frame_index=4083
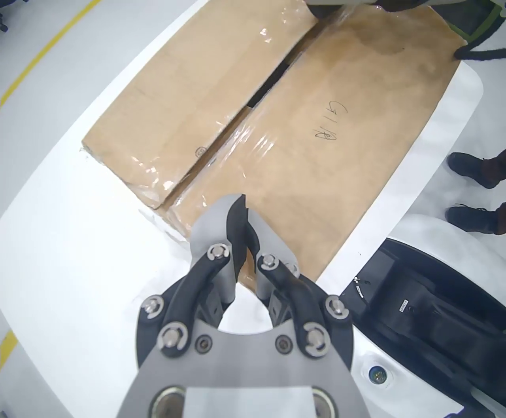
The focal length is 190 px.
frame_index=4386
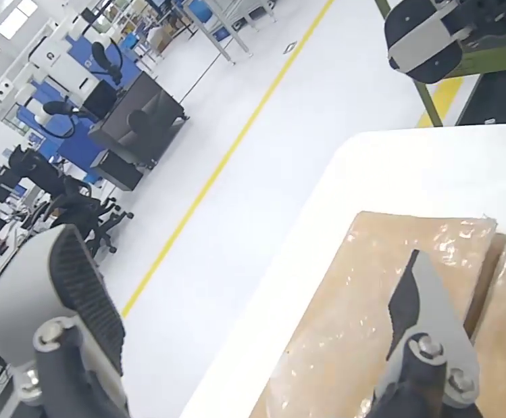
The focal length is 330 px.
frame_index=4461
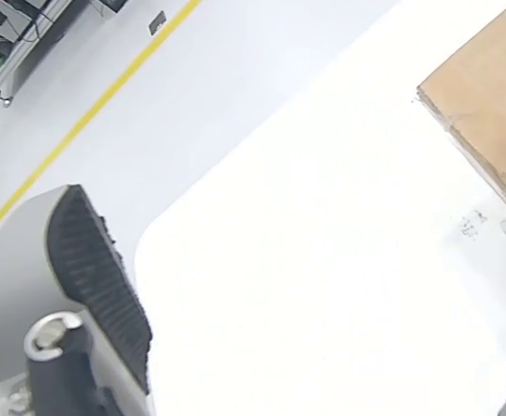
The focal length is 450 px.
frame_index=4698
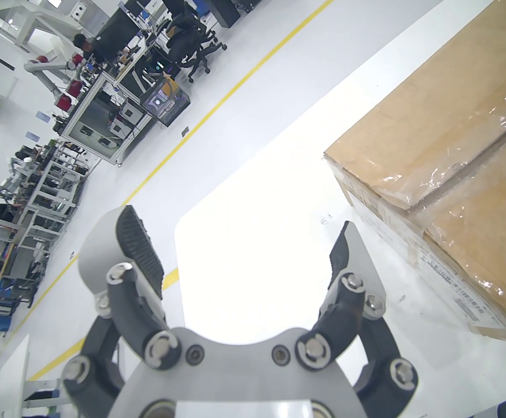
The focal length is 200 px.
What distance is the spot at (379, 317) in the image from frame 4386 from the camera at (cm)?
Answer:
23.1 cm
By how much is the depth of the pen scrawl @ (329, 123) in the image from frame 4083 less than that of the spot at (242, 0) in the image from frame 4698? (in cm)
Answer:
252.8 cm
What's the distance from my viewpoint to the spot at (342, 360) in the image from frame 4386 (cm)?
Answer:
23.2 cm
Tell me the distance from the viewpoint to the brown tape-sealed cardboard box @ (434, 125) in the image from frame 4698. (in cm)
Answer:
19.7 cm
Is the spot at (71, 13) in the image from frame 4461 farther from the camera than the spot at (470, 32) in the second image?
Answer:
yes
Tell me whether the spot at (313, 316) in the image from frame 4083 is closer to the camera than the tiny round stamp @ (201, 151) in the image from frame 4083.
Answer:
yes
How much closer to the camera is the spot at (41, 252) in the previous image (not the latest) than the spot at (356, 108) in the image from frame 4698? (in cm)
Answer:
35.6 cm
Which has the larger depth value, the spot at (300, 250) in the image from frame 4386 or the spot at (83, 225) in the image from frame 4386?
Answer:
the spot at (83, 225) in the image from frame 4386
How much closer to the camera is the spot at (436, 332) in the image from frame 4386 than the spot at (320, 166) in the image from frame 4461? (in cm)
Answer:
40.4 cm
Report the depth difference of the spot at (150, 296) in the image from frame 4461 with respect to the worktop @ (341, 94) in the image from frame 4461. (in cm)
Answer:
10.6 cm
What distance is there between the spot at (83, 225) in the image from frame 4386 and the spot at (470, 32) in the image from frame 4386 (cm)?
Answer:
342.0 cm
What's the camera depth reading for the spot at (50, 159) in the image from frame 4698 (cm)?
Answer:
394.3 cm
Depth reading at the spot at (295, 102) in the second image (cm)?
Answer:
228.8 cm
